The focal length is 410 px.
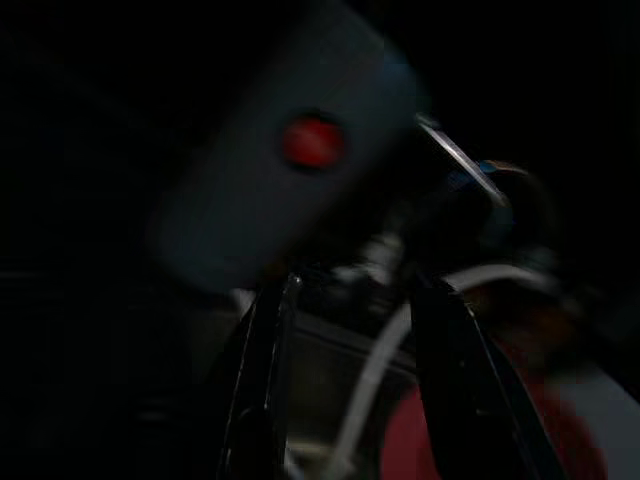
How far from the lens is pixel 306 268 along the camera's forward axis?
510 millimetres

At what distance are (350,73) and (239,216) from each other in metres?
0.125

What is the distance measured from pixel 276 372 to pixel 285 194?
9.03 inches

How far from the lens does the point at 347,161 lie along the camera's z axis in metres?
0.292

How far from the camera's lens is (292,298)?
100 millimetres

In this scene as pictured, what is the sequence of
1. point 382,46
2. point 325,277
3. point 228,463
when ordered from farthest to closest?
point 325,277, point 382,46, point 228,463

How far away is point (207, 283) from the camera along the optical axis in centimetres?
32.4

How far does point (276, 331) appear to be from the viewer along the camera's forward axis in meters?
0.081

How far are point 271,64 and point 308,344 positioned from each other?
0.320 metres

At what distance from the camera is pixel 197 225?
0.298 metres

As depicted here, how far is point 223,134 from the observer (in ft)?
0.950

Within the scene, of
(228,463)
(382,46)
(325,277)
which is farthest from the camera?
(325,277)

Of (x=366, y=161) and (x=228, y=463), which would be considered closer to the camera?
(x=228, y=463)

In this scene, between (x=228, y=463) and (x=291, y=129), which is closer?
(x=228, y=463)

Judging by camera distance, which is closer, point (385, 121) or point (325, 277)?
point (385, 121)

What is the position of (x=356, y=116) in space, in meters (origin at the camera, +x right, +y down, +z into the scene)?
(0.022, -0.081, 0.273)

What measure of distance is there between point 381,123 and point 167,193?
171 mm

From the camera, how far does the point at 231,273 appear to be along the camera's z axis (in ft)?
1.076

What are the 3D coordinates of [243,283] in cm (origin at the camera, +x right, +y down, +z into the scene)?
(-6.9, 4.1, 34.9)

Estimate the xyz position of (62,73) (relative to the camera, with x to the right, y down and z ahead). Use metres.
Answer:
(-0.204, -0.127, 0.313)

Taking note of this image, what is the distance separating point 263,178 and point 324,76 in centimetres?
7.9

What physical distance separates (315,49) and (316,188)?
3.67 inches

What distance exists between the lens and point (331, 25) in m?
0.258
